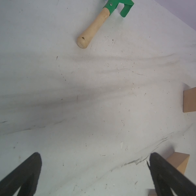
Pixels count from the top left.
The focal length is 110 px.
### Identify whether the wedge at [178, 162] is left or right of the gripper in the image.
Right.

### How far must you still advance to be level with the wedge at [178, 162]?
About 68 mm.

